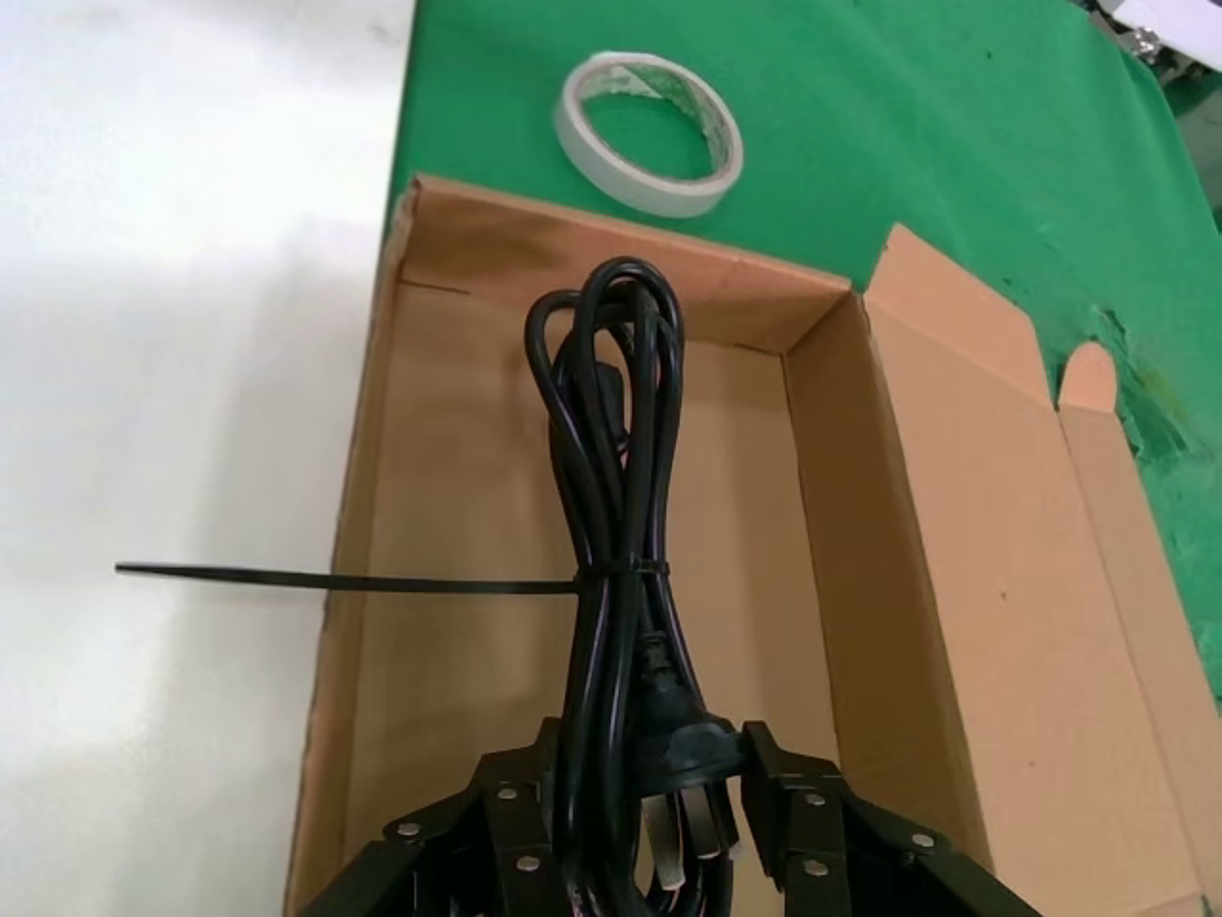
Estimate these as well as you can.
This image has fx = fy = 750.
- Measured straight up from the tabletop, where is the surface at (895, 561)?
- roughly 0.036 metres
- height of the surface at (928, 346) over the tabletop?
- roughly 0.039 metres
